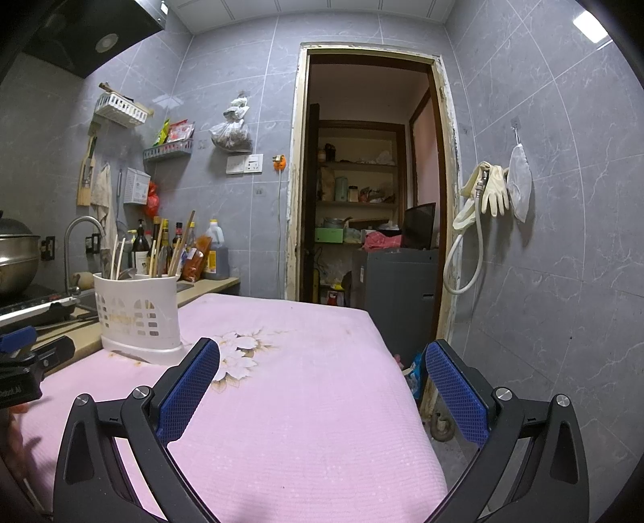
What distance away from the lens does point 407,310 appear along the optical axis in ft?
4.512

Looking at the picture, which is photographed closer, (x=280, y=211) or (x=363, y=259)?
(x=280, y=211)

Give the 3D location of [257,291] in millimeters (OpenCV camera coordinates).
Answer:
(-266, 98, 1046)

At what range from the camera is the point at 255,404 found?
24.1cm

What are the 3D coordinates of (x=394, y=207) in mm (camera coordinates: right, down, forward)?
(701, -570, 2194)

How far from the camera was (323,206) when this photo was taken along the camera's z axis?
2250 mm

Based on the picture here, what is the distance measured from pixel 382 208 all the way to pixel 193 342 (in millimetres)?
2127

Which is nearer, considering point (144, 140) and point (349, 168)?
point (144, 140)

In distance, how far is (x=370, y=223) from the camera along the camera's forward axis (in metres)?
2.210

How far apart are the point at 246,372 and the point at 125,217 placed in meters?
1.024

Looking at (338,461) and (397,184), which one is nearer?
(338,461)

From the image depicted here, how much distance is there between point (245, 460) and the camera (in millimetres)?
156

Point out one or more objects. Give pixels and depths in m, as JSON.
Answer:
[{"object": "open doorway", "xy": [366, 181], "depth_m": 2.237}, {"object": "printed flowers", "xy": [238, 354], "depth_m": 0.358}]

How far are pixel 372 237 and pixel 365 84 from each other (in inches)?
55.26

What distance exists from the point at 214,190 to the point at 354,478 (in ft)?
3.685

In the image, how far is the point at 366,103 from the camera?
1.990 meters

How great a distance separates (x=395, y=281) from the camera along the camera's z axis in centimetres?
135.9

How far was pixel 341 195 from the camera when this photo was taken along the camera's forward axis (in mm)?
2219
